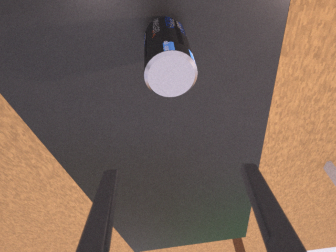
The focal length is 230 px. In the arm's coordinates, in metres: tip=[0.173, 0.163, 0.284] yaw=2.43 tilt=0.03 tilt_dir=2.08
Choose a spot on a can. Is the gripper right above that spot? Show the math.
Can: at (168, 59)
Where the gripper would land: (158, 12)
Offset right in the picture ≈ 0.005 m
Offset up in the picture ≈ -0.012 m
Picture right, in the arm's axes = (cos(yaw), sin(yaw)) = (cos(2.43), sin(2.43)) = (-0.757, 0.653)
Picture up, in the arm's axes = (-sin(yaw), cos(yaw)) = (-0.653, -0.757)
Move = offset right · picture right + offset up · picture up = 0.005 · (-0.757, 0.653) + (-0.012) · (-0.653, -0.757) = (0.004, 0.012) m
Target = tip + move = (0.173, 0.163) + (0.004, 0.012) = (0.177, 0.175) m
Length of the move = √(0.004² + 0.012²) = 0.013 m
Lined up (within 0.02 m)? 0.013 < 0.02, so yes
